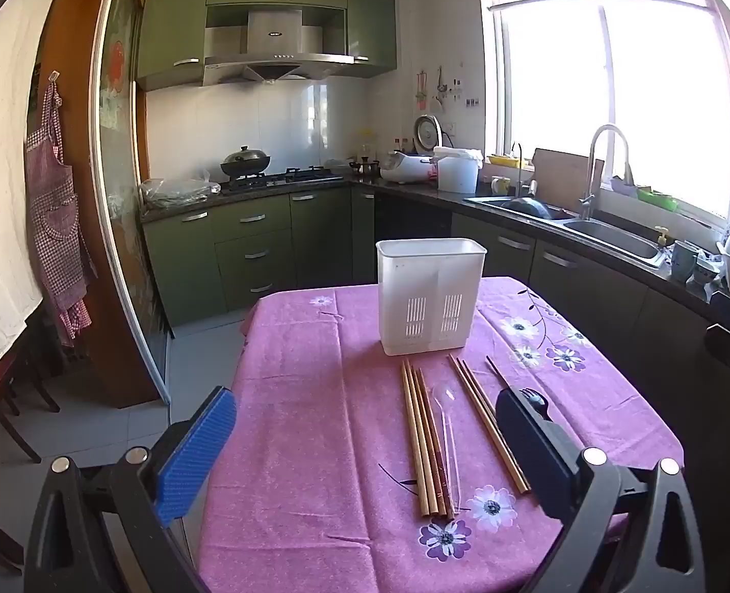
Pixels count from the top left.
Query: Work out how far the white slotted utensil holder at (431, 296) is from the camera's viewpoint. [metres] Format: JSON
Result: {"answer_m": 0.41}
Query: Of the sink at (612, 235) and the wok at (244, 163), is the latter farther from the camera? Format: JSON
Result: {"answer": true}
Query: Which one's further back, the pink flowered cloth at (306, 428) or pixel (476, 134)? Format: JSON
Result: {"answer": "pixel (476, 134)"}
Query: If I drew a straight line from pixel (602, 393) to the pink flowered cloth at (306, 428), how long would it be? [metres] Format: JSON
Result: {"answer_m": 0.41}
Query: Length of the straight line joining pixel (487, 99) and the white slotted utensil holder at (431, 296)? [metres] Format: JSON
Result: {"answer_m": 1.61}
